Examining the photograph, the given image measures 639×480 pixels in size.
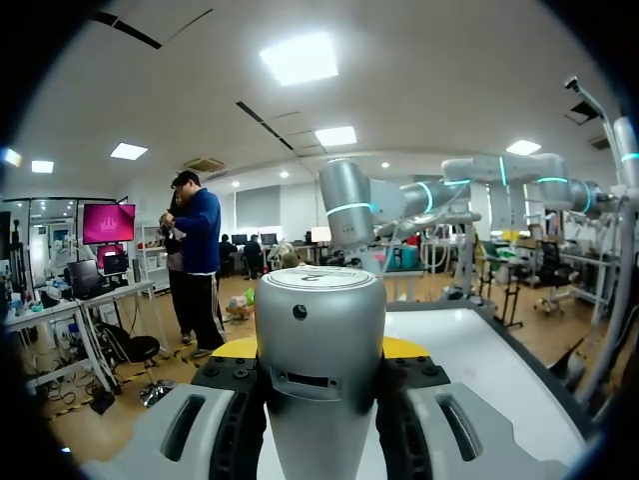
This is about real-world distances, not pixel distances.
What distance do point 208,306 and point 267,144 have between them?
9.357ft

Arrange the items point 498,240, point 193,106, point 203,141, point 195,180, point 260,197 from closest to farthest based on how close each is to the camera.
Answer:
1. point 195,180
2. point 193,106
3. point 203,141
4. point 498,240
5. point 260,197

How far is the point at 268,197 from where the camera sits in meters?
5.358

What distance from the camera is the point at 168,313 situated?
2.470 meters

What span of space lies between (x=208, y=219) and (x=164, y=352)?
1474mm

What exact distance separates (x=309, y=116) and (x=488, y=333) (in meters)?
2.943

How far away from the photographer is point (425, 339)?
0.498m

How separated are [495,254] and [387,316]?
81.47 inches

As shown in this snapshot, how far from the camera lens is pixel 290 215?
17.448 ft

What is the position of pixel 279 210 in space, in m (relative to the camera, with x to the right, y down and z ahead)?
(-1.179, -0.957, 5.340)

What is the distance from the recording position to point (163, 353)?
1431mm

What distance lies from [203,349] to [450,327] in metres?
1.952

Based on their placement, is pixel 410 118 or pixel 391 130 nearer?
pixel 410 118

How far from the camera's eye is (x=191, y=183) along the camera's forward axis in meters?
1.371

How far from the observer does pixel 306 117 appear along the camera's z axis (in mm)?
2477

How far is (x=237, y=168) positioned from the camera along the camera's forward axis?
426.7cm

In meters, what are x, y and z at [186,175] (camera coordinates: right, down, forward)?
(-1.099, -0.572, 1.348)

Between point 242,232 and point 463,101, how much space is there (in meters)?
5.638

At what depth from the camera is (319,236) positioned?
5.022m

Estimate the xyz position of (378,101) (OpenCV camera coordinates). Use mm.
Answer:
(669, -1798, 2093)

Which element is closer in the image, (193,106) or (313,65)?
(313,65)

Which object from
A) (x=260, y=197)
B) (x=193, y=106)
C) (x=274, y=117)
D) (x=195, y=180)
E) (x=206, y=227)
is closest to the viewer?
(x=206, y=227)

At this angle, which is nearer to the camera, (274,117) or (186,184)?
(186,184)
